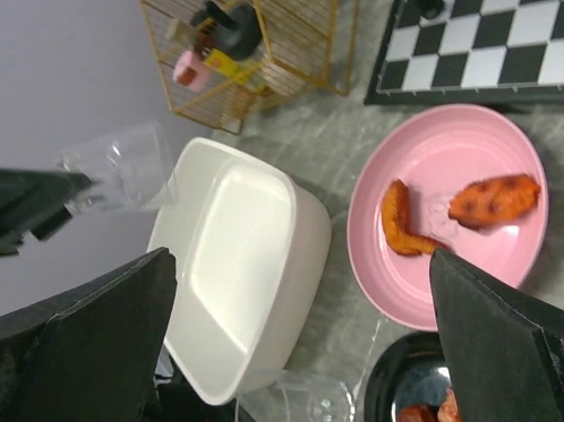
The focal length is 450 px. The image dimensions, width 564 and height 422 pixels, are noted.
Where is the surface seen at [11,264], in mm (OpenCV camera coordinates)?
(-435, 86, 752)

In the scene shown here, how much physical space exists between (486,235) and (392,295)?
0.104 m

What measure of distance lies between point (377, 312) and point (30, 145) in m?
0.607

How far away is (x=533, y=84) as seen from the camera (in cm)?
33.5

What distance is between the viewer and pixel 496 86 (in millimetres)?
361

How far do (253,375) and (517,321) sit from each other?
42.8 cm

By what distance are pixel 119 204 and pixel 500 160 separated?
330mm

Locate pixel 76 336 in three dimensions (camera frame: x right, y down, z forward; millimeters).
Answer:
(-41, 25, 93)

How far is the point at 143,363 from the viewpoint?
0.413 ft

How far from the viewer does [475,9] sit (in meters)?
0.395

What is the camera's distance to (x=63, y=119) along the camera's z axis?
2.447ft

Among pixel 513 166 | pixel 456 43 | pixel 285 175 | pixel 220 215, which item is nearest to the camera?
pixel 513 166

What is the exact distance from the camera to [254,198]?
2.199 feet

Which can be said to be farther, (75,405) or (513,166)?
(513,166)

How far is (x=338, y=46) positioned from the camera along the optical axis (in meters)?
0.586

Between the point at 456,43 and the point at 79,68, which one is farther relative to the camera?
the point at 79,68

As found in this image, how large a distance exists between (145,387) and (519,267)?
0.933 ft

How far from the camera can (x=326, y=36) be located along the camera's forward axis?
0.539m

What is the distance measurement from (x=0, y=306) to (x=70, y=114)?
1.082 feet

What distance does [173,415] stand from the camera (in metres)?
0.594

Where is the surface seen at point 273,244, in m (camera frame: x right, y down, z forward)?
(-0.010, 0.045, 0.604)

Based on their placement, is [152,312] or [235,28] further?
[235,28]

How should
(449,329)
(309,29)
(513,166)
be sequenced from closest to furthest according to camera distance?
1. (449,329)
2. (513,166)
3. (309,29)
